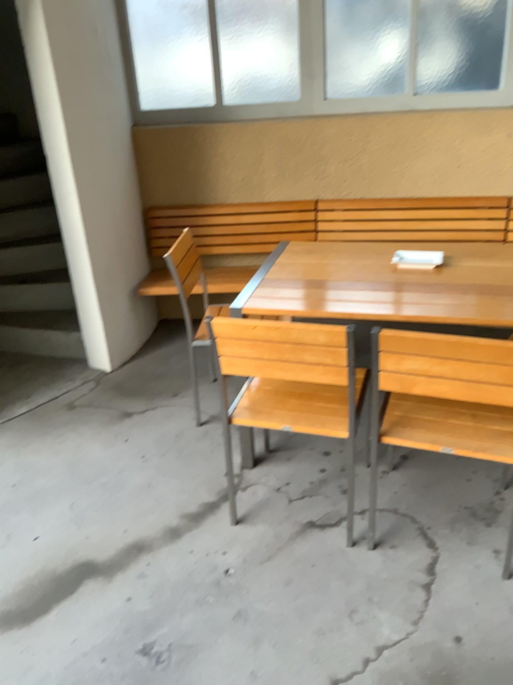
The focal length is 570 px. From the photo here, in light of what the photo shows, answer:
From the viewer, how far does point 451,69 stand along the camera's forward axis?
323cm

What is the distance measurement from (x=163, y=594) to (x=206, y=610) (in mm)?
160

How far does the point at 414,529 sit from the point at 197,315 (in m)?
1.31

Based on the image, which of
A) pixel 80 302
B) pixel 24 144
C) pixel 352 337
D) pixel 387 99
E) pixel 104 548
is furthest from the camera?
pixel 24 144

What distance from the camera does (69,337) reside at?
11.3 feet

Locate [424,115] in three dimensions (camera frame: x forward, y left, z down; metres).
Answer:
(3.23, -0.96, -1.24)

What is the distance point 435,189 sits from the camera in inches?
131

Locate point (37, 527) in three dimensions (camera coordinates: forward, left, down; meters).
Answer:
(2.17, 0.83, 0.73)

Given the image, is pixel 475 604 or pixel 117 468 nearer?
pixel 475 604

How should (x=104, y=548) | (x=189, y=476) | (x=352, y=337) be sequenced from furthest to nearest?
(x=189, y=476) → (x=104, y=548) → (x=352, y=337)

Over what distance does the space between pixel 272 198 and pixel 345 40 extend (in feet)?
3.21

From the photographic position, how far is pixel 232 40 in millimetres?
3361

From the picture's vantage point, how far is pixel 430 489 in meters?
2.24

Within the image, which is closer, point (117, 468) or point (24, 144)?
point (117, 468)

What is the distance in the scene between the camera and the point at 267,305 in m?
2.14

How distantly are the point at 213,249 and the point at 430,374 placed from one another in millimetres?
2252

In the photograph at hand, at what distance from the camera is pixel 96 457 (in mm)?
2555

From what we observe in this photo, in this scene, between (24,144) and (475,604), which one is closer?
(475,604)

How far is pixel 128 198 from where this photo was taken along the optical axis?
3.55m

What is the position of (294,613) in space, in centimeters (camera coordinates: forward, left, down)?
(175, -12, 85)

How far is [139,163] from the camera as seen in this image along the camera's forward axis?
353 centimetres

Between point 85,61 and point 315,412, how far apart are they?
2.15m

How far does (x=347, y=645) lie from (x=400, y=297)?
1182mm
